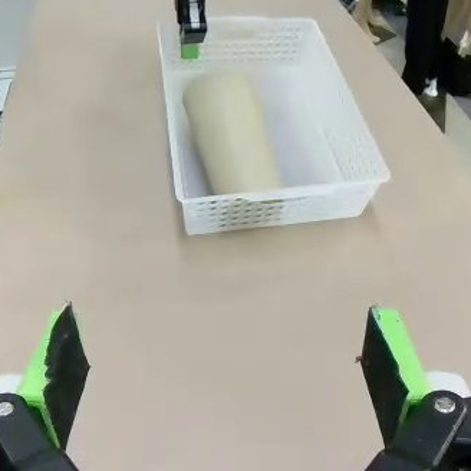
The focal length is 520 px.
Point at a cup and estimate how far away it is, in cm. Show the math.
Location: (227, 140)
Edge pixels: (195, 143), (264, 125)
Size in the image = sqrt((264 - 195)^2 + (143 - 125)^2) = 71 px
Actual size: about 7.3 cm
Distance from the camera = focal length * actual size / size in the image = 520 * 7.3 / 71 = 53.5 cm
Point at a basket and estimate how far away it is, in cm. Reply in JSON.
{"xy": [280, 210], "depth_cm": 51.1}
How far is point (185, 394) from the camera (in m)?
0.401
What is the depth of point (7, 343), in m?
0.419
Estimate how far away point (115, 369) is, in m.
0.412
